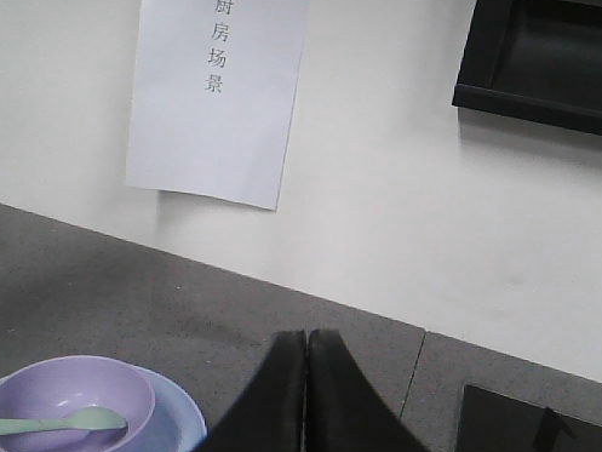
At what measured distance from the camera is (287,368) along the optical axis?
97 millimetres

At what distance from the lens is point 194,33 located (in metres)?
0.750

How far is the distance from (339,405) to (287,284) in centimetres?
76.4

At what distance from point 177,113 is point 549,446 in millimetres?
571

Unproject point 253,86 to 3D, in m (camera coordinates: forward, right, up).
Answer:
(0.761, -0.059, 0.176)

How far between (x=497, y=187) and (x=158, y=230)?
19.19 inches

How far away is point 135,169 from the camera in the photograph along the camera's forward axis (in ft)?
2.607

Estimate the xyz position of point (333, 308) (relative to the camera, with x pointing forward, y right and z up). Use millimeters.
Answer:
(812, 46, -114)

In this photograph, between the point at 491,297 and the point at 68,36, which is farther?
the point at 68,36

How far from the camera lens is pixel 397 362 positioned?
0.713 metres

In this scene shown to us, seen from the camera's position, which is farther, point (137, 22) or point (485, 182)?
point (137, 22)

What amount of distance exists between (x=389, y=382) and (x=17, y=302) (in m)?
0.449

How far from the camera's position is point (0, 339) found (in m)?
0.654

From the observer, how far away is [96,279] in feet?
2.620

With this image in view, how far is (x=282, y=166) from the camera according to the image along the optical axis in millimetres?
791

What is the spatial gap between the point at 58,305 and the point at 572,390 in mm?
623

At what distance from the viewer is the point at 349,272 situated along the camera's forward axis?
2.652ft

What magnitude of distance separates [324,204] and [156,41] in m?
0.293

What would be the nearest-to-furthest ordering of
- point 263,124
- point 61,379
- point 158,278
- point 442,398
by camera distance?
point 61,379
point 442,398
point 263,124
point 158,278

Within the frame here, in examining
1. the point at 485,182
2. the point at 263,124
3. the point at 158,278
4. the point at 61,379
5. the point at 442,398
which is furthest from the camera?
the point at 158,278

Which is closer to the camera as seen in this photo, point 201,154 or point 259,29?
point 259,29

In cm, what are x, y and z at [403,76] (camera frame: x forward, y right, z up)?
(70.4, 12.2, 17.5)

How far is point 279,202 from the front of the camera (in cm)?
81.2
